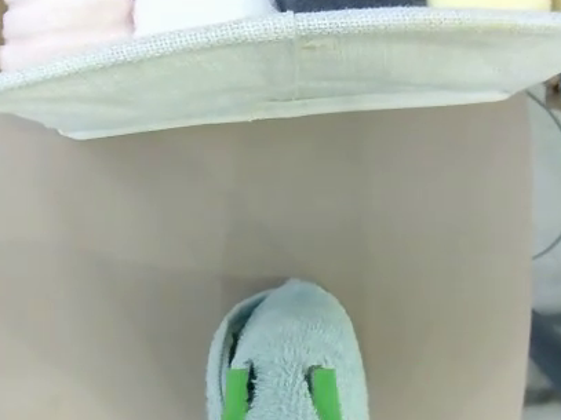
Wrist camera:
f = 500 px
Query: The surface at (557, 58) and the surface at (328, 263): which of them is farther from the lens?
(A) the surface at (328, 263)
(B) the surface at (557, 58)
Result: (A) the surface at (328, 263)
Query: Between the surface at (314, 25) and the surface at (451, 203), which is nearer the lens?
(A) the surface at (451, 203)
(B) the surface at (314, 25)
Result: (B) the surface at (314, 25)
Query: I'd like the distance from the camera to the surface at (374, 119).
(A) 943 millimetres
(B) 153 millimetres
(C) 280 millimetres
(D) 514 millimetres
Result: (C) 280 millimetres
